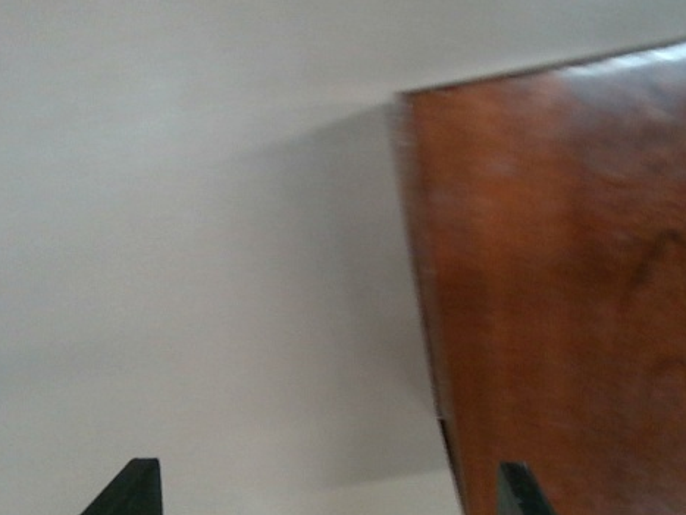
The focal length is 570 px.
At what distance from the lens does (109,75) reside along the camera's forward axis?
560 millimetres

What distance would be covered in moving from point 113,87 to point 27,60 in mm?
85

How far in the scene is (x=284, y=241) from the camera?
59.0 cm

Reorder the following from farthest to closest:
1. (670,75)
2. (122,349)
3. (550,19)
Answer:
(122,349) → (550,19) → (670,75)

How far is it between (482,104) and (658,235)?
0.142m

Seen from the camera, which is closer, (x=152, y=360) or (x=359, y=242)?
(x=359, y=242)

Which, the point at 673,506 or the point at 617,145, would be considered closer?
the point at 617,145

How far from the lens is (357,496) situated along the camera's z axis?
25.77 inches

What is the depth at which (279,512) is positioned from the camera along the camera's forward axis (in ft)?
2.177

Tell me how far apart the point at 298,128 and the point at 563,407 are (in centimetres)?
35.1

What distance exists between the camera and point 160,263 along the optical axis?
60.1cm

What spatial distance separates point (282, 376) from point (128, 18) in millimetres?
388

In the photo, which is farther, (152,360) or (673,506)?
(152,360)

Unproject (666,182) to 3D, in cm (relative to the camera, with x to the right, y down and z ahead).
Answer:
(20.3, -4.7, 35.0)

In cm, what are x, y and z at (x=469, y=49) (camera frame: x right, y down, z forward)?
(12.0, -19.8, 54.1)

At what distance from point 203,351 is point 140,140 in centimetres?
22.9

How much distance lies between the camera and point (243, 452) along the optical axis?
2.122ft

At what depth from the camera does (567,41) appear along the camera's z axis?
0.535 metres

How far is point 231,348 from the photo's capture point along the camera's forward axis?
619 millimetres

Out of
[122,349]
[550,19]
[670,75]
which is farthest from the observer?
[122,349]

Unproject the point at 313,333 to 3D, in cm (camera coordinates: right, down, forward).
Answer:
(-3.1, 8.2, 61.1)

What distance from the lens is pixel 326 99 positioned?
557 mm

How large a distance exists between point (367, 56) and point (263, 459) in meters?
0.451
